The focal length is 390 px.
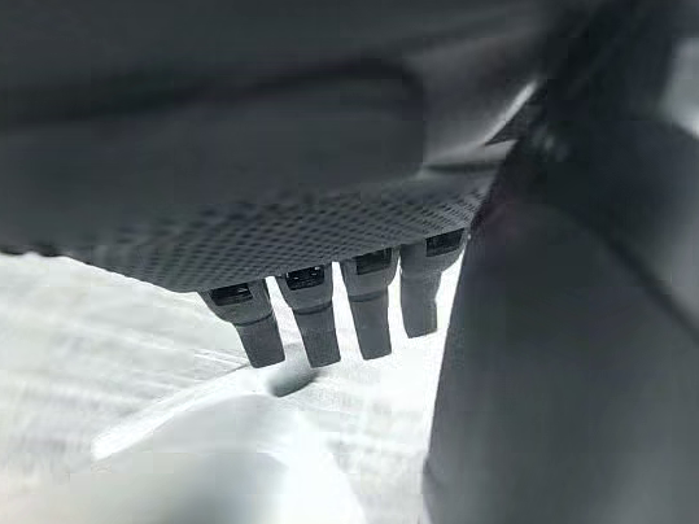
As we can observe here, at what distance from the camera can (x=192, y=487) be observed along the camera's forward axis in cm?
18.3

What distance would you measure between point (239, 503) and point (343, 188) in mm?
171

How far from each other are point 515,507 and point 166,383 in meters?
0.61

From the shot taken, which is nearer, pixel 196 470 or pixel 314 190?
pixel 314 190

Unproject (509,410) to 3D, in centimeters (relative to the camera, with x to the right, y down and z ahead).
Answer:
(3.0, 2.8, 7.1)

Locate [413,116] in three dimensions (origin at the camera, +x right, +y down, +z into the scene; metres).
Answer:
(0.009, -0.021, 0.057)

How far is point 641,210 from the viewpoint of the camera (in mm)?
57

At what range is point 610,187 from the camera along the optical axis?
60 millimetres

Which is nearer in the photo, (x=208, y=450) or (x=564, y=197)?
(x=564, y=197)

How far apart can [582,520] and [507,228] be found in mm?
49

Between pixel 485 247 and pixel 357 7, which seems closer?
pixel 357 7

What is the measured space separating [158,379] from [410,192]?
2.029 feet

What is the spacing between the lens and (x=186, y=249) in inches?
2.78

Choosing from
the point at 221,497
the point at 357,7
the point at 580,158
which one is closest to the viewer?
the point at 357,7

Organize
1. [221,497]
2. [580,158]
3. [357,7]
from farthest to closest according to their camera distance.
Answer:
[221,497], [580,158], [357,7]

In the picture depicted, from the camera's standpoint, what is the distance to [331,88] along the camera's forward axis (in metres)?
0.05

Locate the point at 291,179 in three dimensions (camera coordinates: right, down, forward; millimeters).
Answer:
(-9, -13, 63)

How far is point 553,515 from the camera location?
6.3 centimetres

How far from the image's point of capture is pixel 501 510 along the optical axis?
7.0 cm

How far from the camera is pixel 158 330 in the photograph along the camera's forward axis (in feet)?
1.95

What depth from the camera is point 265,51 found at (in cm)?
4.5

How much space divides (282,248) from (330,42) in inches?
1.60
